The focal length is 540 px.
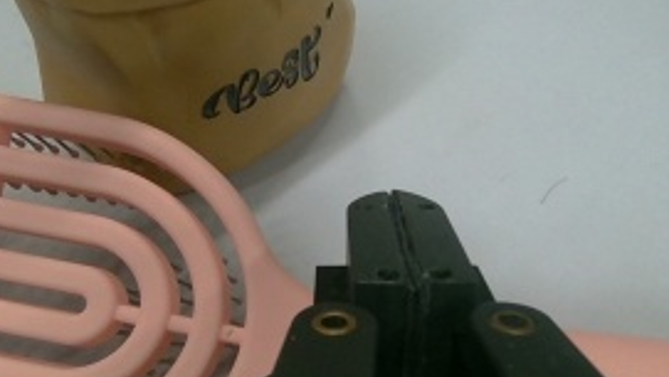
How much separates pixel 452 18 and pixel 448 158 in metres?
0.06

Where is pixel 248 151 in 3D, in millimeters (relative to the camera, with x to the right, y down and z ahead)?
(-22, -9, 137)

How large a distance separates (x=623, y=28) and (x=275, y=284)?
0.498 ft

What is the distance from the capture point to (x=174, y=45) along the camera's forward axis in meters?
0.10

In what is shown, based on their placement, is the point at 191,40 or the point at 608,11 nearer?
the point at 191,40

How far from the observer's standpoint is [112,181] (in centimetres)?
10.3

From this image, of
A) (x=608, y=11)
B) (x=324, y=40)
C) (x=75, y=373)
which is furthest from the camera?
(x=608, y=11)

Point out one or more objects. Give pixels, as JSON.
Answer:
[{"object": "pink hairbrush", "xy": [20, 282]}]

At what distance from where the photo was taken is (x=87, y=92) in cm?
11.5

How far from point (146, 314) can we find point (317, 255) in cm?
5.0

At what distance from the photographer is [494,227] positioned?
0.14 meters

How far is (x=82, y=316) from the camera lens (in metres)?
0.10

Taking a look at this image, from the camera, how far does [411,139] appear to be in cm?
15.7

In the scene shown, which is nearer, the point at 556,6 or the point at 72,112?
the point at 72,112

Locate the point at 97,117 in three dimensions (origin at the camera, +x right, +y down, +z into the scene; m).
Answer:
(-0.046, -0.014, 0.104)

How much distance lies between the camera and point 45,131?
104 mm

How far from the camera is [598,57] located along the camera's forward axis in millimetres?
174

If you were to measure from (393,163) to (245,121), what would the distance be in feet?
0.15
